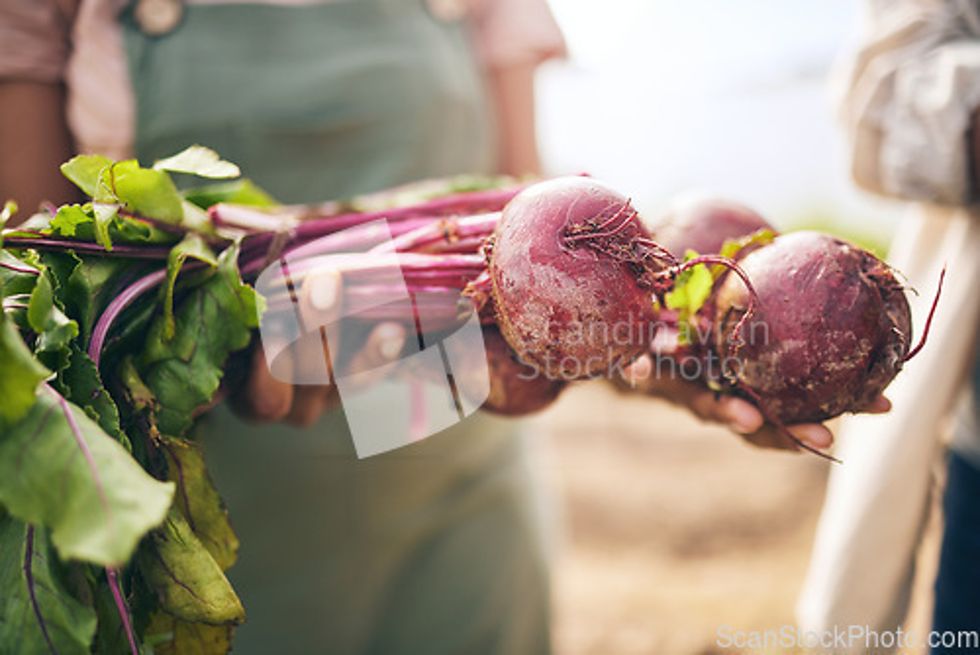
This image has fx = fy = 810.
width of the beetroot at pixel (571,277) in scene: 82 mm
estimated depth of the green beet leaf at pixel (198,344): 337 mm
